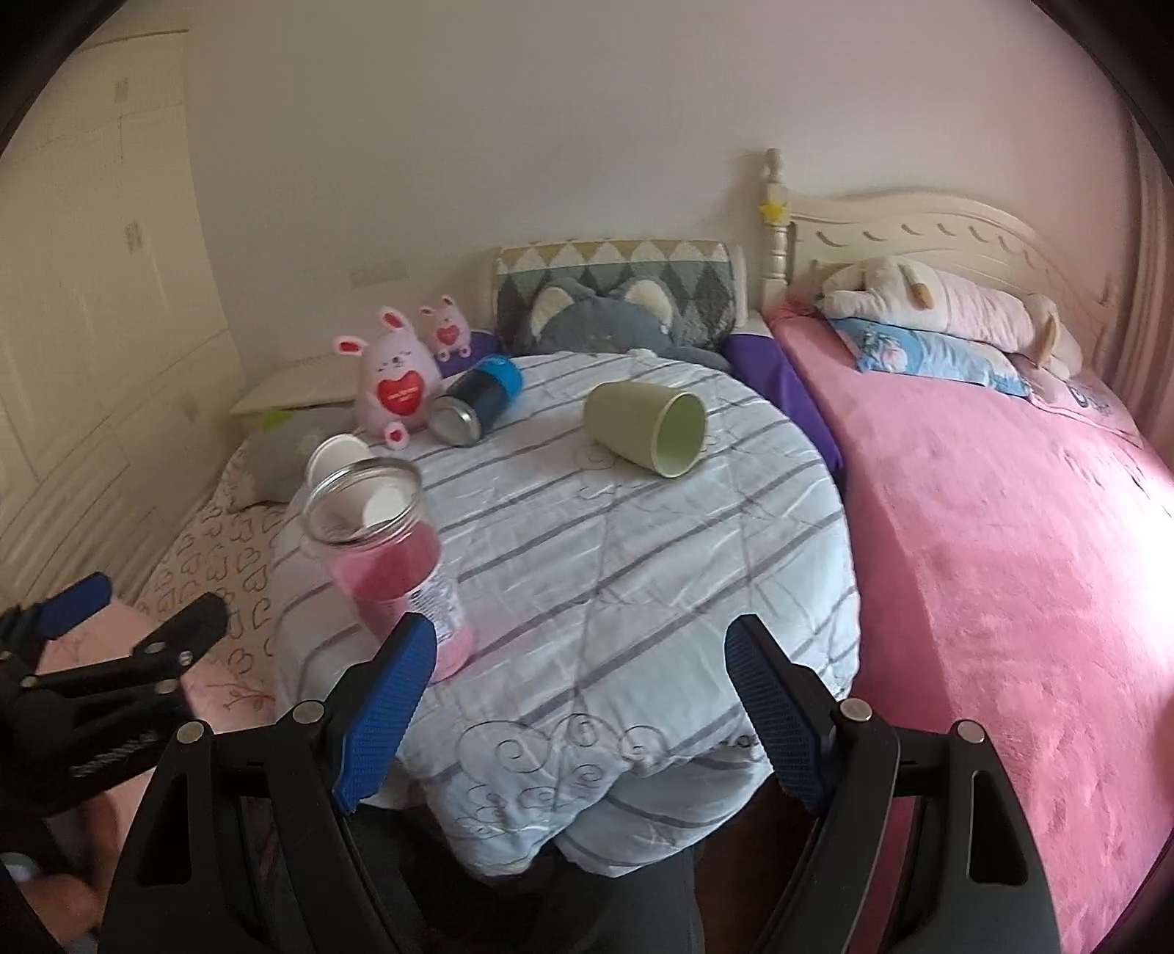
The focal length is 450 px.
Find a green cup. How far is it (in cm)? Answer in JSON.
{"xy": [650, 426], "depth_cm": 36.8}
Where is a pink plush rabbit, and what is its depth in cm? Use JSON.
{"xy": [393, 382], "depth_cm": 47.3}
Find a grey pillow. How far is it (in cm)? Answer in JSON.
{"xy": [610, 316], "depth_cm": 103.4}
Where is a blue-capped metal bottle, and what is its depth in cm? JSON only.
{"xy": [478, 397], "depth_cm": 45.8}
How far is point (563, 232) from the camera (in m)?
1.217
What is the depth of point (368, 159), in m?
1.084
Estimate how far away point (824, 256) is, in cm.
106.2
